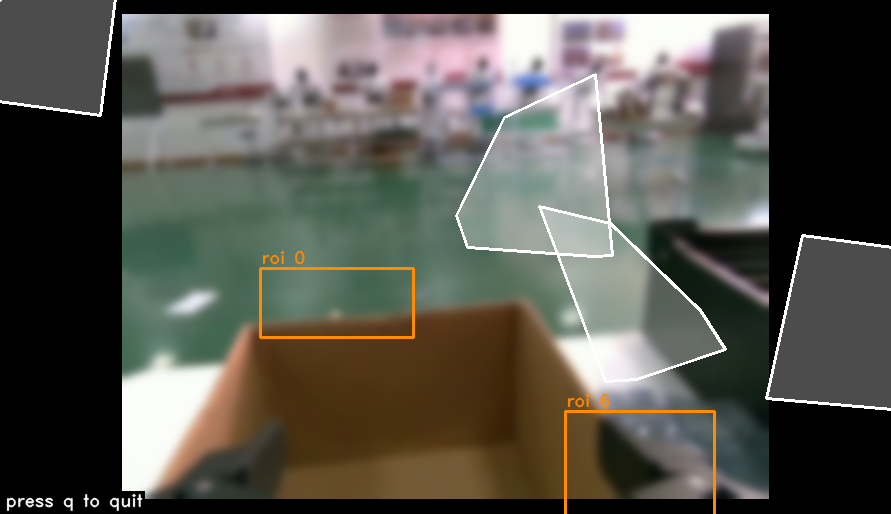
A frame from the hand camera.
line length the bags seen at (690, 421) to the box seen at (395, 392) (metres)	0.3
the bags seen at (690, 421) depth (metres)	0.5
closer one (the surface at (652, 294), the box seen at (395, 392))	box seen at (395, 392)
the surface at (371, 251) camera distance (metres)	3.4
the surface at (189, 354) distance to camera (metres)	2.2
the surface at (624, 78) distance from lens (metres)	6.6
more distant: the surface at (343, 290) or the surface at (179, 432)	surface at (343, 290)
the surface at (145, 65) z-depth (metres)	5.5
